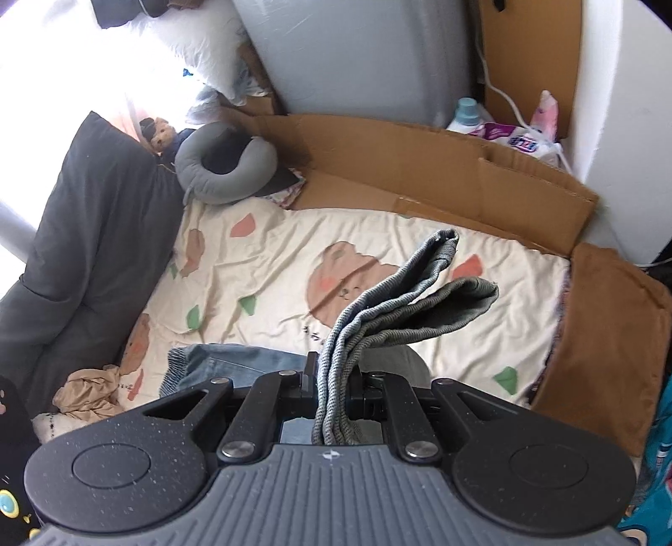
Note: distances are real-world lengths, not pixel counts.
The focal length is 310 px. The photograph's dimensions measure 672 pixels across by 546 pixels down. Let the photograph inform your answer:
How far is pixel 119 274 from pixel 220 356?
42.0 cm

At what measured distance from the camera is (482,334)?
54.3cm

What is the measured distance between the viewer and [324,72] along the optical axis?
609 millimetres

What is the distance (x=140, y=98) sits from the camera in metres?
0.676

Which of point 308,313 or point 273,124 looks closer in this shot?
point 308,313

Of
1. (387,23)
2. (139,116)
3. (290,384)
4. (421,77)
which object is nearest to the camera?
(290,384)

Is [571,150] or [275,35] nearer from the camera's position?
[571,150]

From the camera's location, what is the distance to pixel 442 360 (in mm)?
545

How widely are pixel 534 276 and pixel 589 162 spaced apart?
261mm

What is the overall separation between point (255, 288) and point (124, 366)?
499 mm

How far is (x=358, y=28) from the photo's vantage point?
18.22 inches

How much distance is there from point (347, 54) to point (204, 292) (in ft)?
2.183

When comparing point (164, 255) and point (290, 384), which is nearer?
point (290, 384)

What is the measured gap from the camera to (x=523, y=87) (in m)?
0.554

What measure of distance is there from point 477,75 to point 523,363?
706mm

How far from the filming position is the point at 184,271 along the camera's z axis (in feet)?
2.727

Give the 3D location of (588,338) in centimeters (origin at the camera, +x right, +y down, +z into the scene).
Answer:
(43.0, 8.8, 39.4)

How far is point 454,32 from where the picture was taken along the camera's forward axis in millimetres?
482

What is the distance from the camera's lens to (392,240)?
699mm

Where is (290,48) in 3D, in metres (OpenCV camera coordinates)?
(-0.105, -0.566, 0.581)

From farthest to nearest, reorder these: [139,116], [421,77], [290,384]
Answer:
[139,116] → [421,77] → [290,384]

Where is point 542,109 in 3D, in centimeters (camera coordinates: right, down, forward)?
(48.6, -41.3, 52.3)

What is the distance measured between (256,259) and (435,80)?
59.9cm
